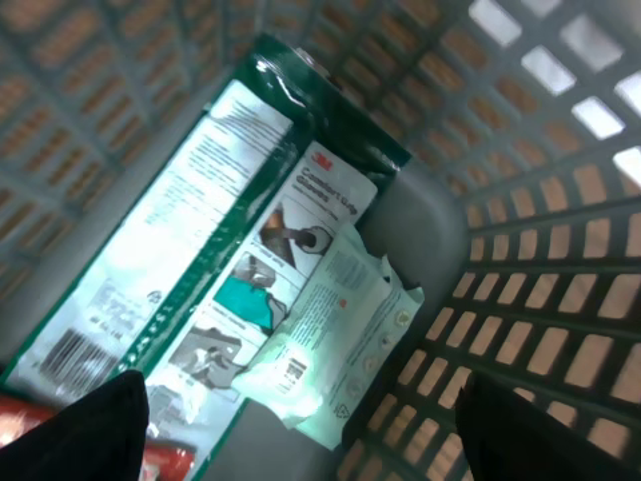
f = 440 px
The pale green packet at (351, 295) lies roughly 0.197 meters from the fingertips.
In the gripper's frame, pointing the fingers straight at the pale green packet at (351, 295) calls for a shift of 0.035 meters to the right and 0.088 meters down.
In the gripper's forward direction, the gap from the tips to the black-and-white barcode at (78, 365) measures 0.132 meters.
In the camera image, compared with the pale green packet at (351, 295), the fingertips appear lower.
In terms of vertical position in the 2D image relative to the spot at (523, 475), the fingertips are further up.
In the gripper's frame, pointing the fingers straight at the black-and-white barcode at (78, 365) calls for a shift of 0.135 meters to the left and 0.112 meters down.
